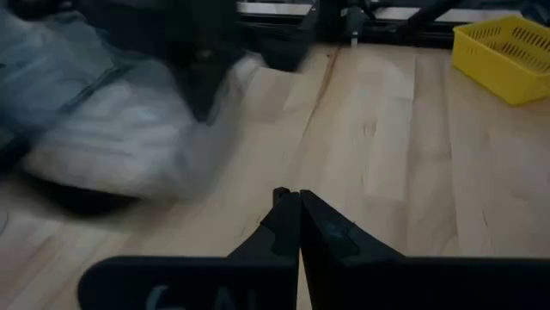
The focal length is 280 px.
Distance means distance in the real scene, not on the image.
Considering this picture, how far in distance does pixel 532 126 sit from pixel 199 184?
0.450m

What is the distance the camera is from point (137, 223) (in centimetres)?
31.3

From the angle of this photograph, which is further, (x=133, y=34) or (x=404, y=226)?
(x=404, y=226)

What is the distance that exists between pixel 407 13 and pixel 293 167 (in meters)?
0.495

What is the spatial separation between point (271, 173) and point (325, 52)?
1.041 ft

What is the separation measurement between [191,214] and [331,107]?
0.842ft

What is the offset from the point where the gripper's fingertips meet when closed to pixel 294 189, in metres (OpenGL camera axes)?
(0.010, -0.018, -0.221)

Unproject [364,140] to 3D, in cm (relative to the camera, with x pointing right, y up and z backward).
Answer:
(11.8, 2.3, -37.6)

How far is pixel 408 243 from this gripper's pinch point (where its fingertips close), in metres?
0.219

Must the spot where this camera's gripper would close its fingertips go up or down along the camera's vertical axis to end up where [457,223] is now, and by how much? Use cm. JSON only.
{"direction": "down", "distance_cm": 4.9}

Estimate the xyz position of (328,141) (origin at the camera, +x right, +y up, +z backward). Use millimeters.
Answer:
(70, 22, -380)

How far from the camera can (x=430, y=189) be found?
12.51 inches

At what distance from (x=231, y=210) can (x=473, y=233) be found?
25.4 centimetres

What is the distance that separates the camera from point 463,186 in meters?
0.317

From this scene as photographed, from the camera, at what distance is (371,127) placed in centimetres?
39.3

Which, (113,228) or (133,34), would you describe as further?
(113,228)

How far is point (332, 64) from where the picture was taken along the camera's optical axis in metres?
0.515

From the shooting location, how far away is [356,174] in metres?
0.339

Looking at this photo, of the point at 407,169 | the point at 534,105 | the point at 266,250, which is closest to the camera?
the point at 266,250

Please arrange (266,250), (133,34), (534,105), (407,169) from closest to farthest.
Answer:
(266,250) < (133,34) < (407,169) < (534,105)

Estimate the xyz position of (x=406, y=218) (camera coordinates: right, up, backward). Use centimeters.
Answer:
(13.8, -6.4, -29.6)

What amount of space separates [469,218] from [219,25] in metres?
0.305

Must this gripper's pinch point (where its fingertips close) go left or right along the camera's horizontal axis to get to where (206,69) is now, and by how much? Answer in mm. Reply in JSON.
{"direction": "left", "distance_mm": 69}

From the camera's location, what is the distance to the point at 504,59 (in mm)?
389

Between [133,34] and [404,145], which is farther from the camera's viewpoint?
[404,145]

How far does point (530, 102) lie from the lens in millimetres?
405

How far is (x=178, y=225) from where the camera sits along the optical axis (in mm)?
308
